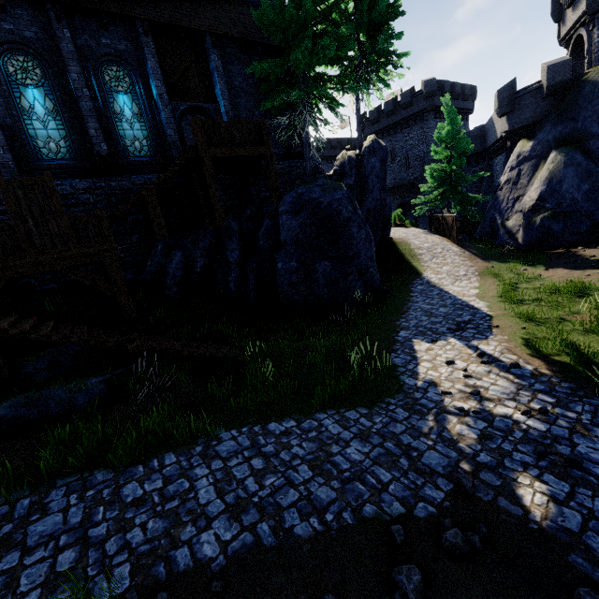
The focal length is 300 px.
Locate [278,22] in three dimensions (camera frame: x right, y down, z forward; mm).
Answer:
(-907, -11911, 12898)

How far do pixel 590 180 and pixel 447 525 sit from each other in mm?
22813

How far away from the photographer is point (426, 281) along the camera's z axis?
55.6 feet

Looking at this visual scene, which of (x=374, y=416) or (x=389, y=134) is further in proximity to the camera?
(x=389, y=134)

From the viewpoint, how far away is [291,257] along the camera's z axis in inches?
551

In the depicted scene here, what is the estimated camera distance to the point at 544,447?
5207mm

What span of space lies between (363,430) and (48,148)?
1476cm

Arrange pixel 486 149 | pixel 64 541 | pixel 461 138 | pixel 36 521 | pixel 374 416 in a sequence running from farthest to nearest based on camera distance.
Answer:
pixel 486 149 > pixel 461 138 > pixel 374 416 > pixel 36 521 > pixel 64 541

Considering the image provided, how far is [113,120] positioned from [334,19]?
13.2m

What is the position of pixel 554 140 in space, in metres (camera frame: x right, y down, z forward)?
(17.00, -10.58, 19.97)

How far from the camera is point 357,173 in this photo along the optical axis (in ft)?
59.0

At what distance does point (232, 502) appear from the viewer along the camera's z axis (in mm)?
4691

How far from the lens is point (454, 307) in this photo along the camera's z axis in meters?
12.6

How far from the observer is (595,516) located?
4.11 metres

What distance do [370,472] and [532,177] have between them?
963 inches

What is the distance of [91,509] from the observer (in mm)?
4664

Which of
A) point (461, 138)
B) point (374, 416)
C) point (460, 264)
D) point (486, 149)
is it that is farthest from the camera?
point (486, 149)

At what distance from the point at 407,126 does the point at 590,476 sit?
43165 millimetres

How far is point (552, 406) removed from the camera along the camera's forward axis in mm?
6188

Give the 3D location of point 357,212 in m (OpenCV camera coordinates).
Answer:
(2.69, -4.05, 14.01)

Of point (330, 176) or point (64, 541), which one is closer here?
point (64, 541)

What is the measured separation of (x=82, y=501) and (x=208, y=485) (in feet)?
6.47

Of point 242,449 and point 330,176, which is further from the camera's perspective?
point 330,176
